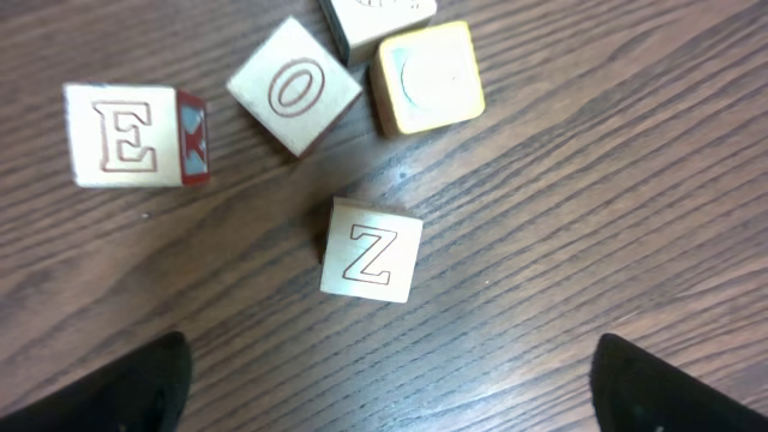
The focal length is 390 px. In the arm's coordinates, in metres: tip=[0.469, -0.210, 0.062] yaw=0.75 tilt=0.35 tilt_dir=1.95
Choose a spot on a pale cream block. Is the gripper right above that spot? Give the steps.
Pale cream block: at (375, 235)
Where the gripper would land: (368, 302)
Offset right in the picture ≈ 0.003 m
Offset up in the picture ≈ 0.023 m
Picture right, in the arm's axes = (cos(yaw), sin(yaw)) = (cos(0.75), sin(0.75)) = (0.732, 0.682)
Picture up, in the arm's axes = (-sin(yaw), cos(yaw)) = (-0.682, 0.732)
Move = offset right × picture right + offset up × picture up = 0.003 × (0.732, 0.682) + 0.023 × (-0.682, 0.732) = (-0.013, 0.019) m
New position = tip + move = (0.469, -0.210) + (-0.013, 0.019) = (0.456, -0.191) m
Distance to move = √((-0.013)² + 0.019²) = 0.023 m
Lined up (within 0.02 m)? 0.023 ≥ 0.02, so no
